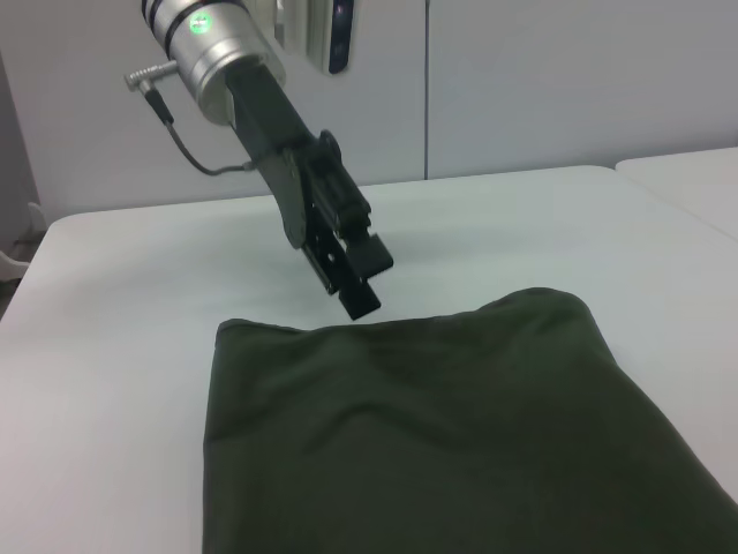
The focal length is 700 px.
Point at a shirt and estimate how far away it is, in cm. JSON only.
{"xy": [450, 439], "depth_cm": 37.7}
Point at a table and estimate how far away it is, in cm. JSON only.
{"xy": [117, 300], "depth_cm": 54.6}
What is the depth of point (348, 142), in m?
0.75
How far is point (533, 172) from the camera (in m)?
0.79
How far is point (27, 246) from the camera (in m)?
2.19
